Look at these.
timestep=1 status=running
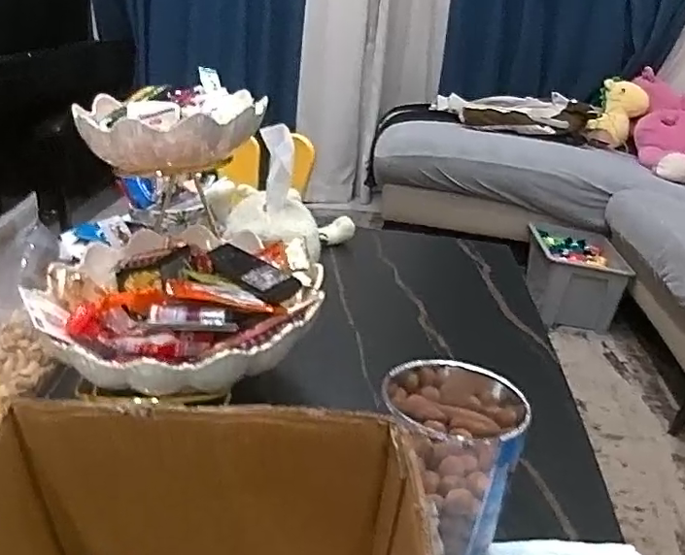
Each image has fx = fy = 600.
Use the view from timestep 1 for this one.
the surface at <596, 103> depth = 2.4 m
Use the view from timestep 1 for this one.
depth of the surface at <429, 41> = 2.5 m
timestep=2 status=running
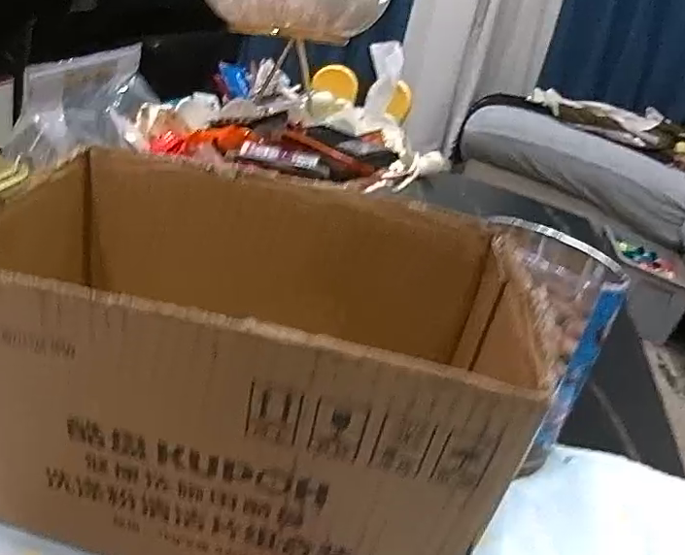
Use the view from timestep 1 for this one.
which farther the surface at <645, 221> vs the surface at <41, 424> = the surface at <645, 221>
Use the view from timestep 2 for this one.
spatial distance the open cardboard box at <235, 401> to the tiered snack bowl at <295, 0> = 0.4 m
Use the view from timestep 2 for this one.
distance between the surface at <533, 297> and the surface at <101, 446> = 0.2 m
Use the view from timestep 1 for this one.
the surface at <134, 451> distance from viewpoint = 0.3 m
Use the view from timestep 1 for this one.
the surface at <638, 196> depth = 1.6 m
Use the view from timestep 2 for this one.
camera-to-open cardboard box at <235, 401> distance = 0.2 m
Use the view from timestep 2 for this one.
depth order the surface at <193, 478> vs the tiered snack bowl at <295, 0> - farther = the tiered snack bowl at <295, 0>
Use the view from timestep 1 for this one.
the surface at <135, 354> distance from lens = 0.5 m
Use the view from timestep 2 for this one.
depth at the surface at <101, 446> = 0.2 m
